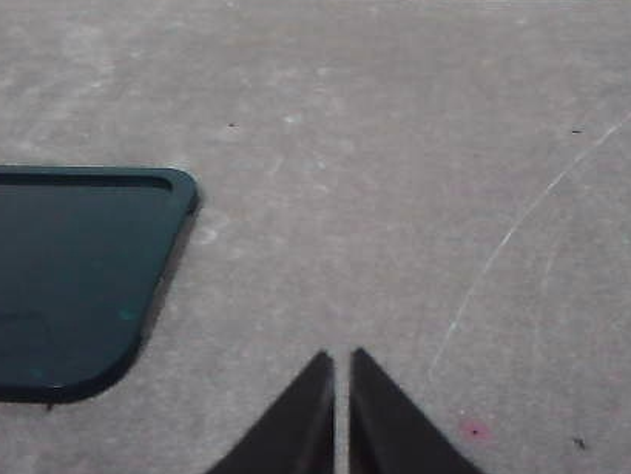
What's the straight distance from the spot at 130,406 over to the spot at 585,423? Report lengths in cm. Just about 16.9 centimetres.
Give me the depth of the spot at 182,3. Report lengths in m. About 0.664 metres.
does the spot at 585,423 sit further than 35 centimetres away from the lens no
